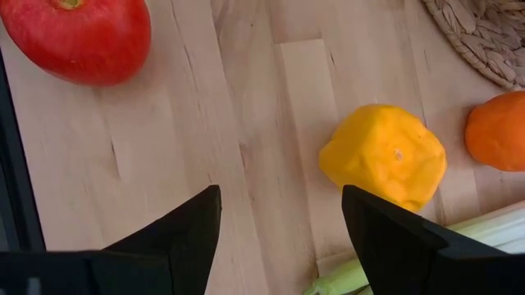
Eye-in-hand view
**Question:** Would lining up on the lemon mean heading right? Yes or no?
**Answer:** Yes.

**Question:** The apple, left or right of the fingertips, and how much? Measure in cm. Answer in a sentence.
**Answer:** The left/right gap between the gripper fingers and the apple measures 10.5 centimeters to the left.

**Question:** Vertically, in the gripper's view, how far is the apple from the jaws' center line? Measure in cm. Answer in a sentence.
**Answer:** Measured in the wrist cam image, the apple's vertical distance from the end effector's aim line is 6.2 centimeters up.

**Question:** Camera-to-lemon range? Measure in cm. Answer in a sentence.
**Answer:** The camera is separated from the lemon by 16.4 centimeters.

**Question:** Can you tell how far the apple is from the camera? Measure in cm. Answer in a sentence.
**Answer:** The image puts the apple at a depth of 13.9 centimeters.

